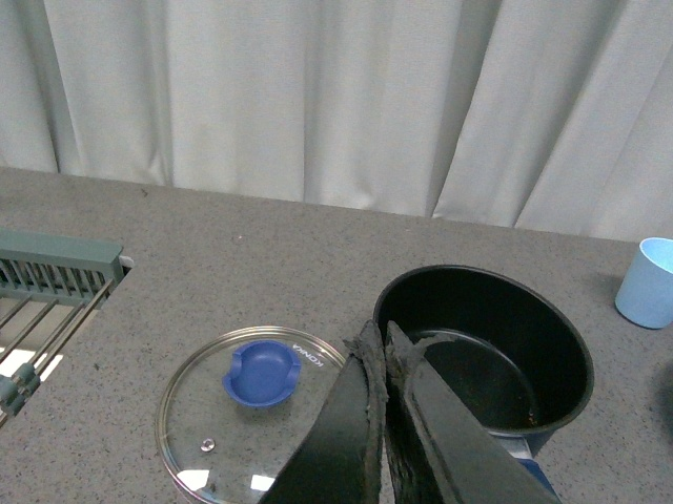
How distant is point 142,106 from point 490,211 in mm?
528

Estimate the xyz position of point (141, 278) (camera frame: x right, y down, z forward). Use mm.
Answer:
(-224, 23, 481)

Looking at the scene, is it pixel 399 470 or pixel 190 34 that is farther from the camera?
pixel 190 34

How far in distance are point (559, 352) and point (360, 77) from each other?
393mm

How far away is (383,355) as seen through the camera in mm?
85

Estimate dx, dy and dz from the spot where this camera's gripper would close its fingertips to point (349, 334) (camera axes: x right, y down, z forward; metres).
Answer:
(0.004, 0.059, 0.331)

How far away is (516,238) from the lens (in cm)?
61.1

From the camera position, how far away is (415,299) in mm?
401

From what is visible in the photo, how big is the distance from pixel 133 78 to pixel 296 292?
1.226ft

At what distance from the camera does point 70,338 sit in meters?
0.47

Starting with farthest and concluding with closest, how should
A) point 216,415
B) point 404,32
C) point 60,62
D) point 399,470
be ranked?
point 60,62, point 404,32, point 216,415, point 399,470

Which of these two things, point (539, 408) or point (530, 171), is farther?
point (530, 171)

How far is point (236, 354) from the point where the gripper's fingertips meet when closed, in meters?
0.25

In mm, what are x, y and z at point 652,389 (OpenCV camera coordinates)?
(312, 129, 410)

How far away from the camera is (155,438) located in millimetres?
329

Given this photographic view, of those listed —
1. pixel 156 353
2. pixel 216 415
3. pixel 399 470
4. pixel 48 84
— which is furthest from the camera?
pixel 48 84

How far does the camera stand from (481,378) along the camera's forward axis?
1.292 feet

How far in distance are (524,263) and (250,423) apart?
0.41 meters

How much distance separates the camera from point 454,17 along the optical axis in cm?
47.0

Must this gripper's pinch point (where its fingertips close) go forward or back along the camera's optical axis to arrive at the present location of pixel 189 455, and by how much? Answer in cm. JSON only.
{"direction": "forward", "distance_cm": 21.4}

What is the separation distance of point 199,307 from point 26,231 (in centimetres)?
27.2

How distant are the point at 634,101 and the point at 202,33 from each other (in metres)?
0.53

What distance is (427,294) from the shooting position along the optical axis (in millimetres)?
404

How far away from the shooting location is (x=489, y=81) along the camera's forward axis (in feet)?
1.63

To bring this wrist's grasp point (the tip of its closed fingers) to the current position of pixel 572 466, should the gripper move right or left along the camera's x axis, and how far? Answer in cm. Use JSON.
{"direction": "right", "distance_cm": 18.1}

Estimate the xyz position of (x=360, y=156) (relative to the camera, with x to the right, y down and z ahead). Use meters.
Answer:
(0.034, -0.145, 0.595)

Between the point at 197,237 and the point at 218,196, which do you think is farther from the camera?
the point at 218,196
